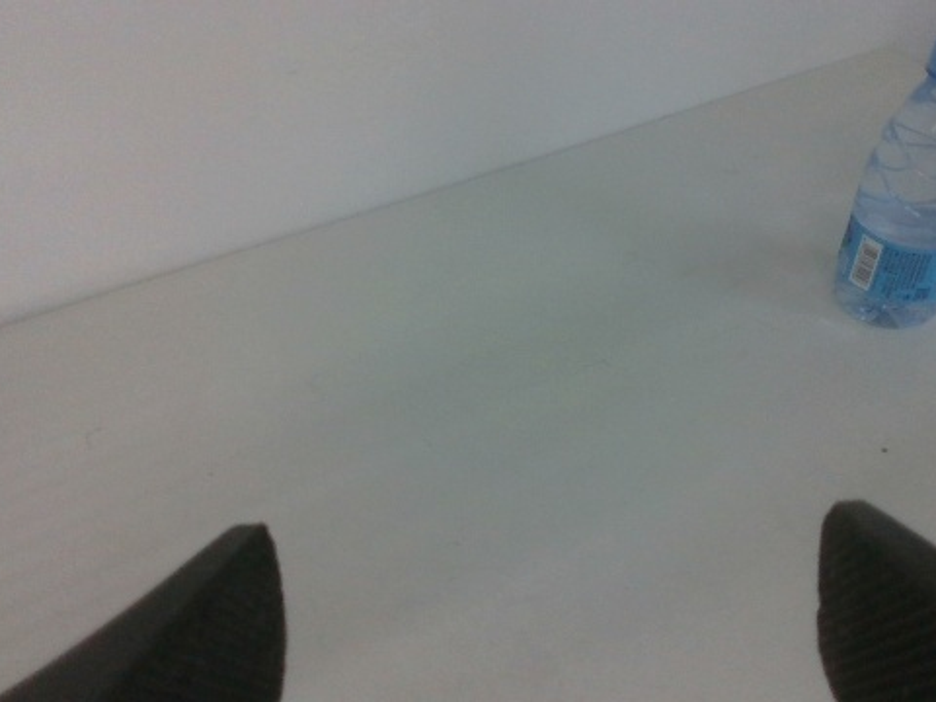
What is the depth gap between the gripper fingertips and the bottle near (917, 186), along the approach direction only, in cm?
Close to 36.5 cm.
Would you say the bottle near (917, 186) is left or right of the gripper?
Right!
